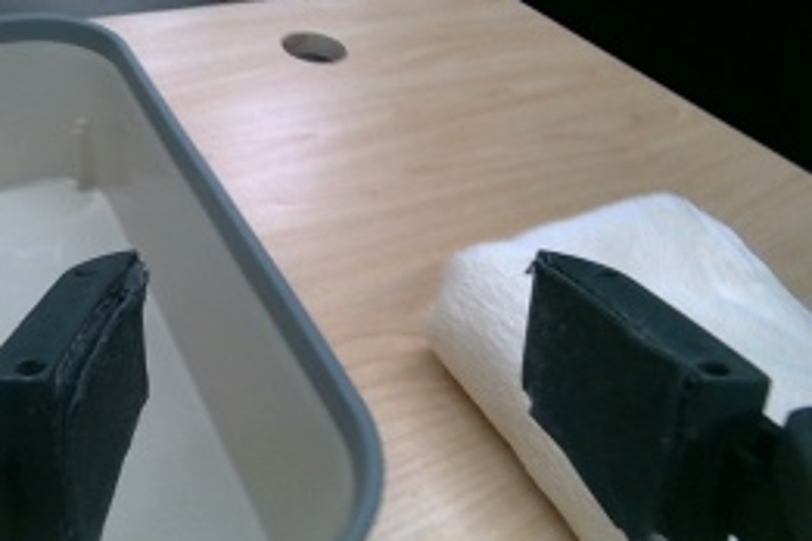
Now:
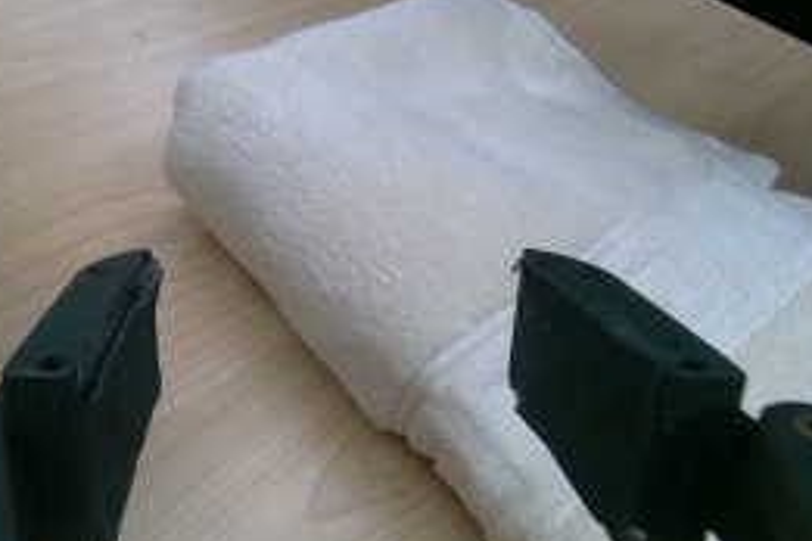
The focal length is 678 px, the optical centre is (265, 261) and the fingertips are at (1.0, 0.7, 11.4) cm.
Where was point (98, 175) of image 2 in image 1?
[351, 313]
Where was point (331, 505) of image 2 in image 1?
out of view
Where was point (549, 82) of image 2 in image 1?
[740, 291]
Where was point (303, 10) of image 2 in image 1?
[505, 185]
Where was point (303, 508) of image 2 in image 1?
out of view
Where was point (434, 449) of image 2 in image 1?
out of view
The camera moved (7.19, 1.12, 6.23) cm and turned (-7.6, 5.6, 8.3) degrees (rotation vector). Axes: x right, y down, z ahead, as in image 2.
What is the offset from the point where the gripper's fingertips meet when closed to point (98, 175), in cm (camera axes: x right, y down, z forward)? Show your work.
Match in image 1: (351, 313)
Lens distortion: small
Corrected for the turn = (351, 313) rotated by (7.6, -5.6, -8.3) degrees = (284, 215)
Parallax in x = 284 − 98 = 186 px
Pixels from centre = 284 − 265 = 19 px
Depth = (focal length × move right − pixels from centre × move ahead) ÷ parallax = (678 × 7.19 − 19 × 6.23) ÷ 186 = (4874.82 − 118.37) ÷ 186 = 4756.45 ÷ 186 = 25.6 cm
Right of the camera = (x − centre x) × depth ÷ focal length = (98 − 265) × 25.6 ÷ 678 = -6.3 cm
Down from the camera = (y − centre y) × depth ÷ focal length = (175 − 261) × 25.6 ÷ 678 = -3.2 cm
Offset = (right, down, depth) − fingertips = (-6.3, -3.2, 25.6) − (1.0, 0.7, 11.4) = (-7.3, -3.9, 14.2) cm
Is that point where the fingertips would close? no
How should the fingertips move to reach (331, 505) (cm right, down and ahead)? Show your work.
Match in image 1: out of view, so can't triangulate
Depth by eye ≈ 18.2 cm
Right of the camera = (x − centre x) × depth ÷ focal length = (331 − 265) × 18.2 ÷ 678 = 1.8 cm
Down from the camera = (y − centre y) × depth ÷ focal length = (505 − 261) × 18.2 ÷ 678 = 6.5 cm
Offset = (right, down, depth) − fingertips = (1.8, 6.5, 18.2) − (1.0, 0.7, 11.4) = (0.8, 5.8, 6.8) cm
Is that point where the fingertips would close? no
